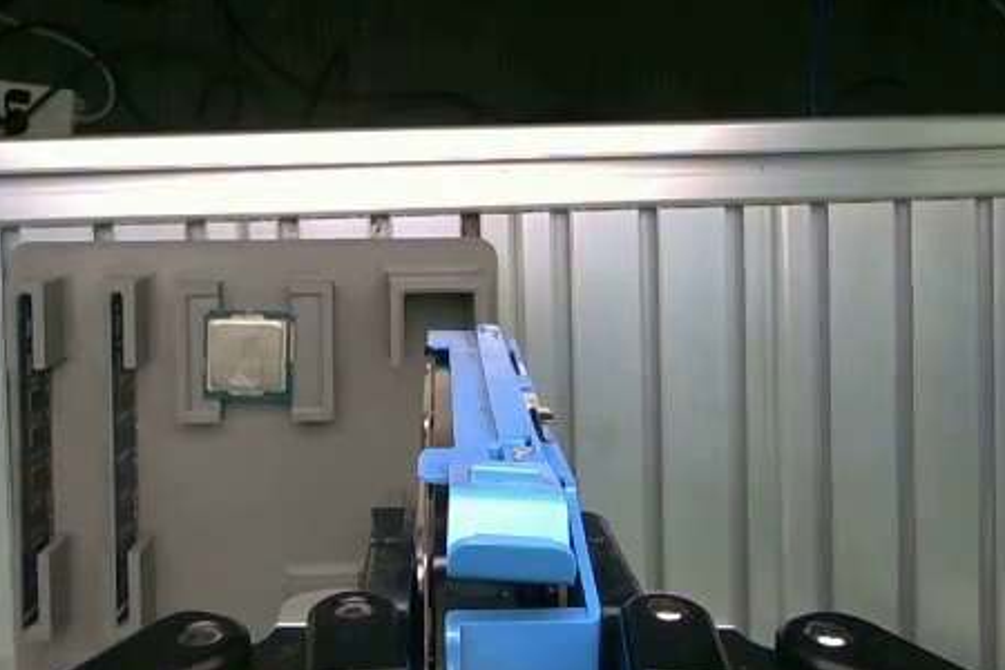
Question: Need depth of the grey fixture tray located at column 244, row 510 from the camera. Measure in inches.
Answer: 14.9 in

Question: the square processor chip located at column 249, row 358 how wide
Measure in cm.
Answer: 3.6 cm

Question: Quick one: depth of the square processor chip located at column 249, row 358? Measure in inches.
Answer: 14.4 in

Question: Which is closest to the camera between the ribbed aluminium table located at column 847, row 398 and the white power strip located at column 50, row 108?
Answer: the ribbed aluminium table

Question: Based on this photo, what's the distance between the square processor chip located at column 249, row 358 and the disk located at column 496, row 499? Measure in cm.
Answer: 25.9 cm

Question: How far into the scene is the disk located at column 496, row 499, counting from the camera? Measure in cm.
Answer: 12.4 cm

